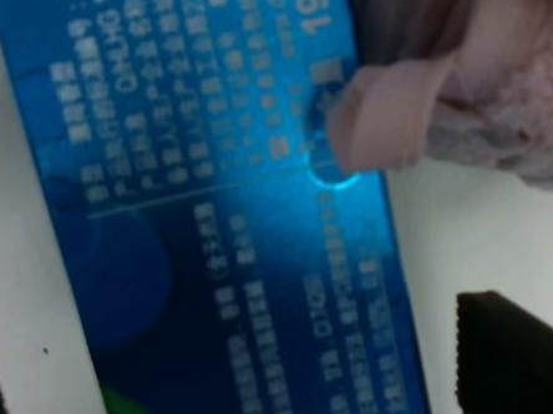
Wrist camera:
The picture puts the spot at (194, 177) at a depth of 3.6 inches.
The distance between the lens and the spot at (348, 234) is 3.8 inches.
From the lens, the spot at (203, 301) is about 3.7 inches away.
From the lens, the spot at (242, 205) is about 3.7 inches away.
In this image, the depth of the spot at (323, 274) is roughly 3.8 inches.
Measured from the camera, the spot at (496, 8) is 3.1 inches away.
The actual distance between the spot at (242, 205) and the spot at (161, 331) is close to 0.7 inches.
The estimated depth of the spot at (161, 331) from the camera is 3.7 inches.
